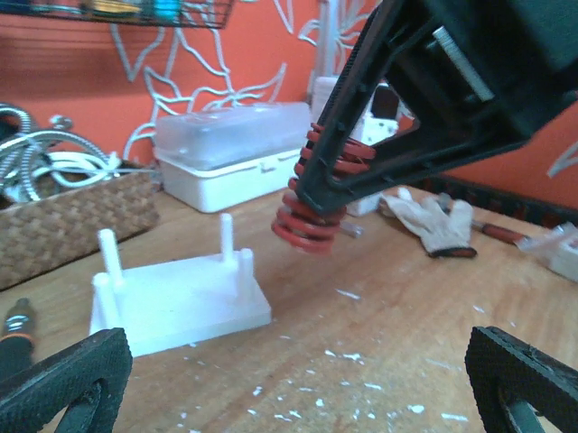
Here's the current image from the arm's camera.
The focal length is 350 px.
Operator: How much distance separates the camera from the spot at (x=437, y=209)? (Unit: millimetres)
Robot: 575
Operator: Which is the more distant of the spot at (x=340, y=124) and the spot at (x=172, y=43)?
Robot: spot at (x=172, y=43)
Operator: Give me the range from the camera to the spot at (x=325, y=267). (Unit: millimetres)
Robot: 440
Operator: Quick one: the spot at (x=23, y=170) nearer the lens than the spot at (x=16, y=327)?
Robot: no
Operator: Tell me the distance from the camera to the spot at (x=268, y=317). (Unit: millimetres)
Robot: 343
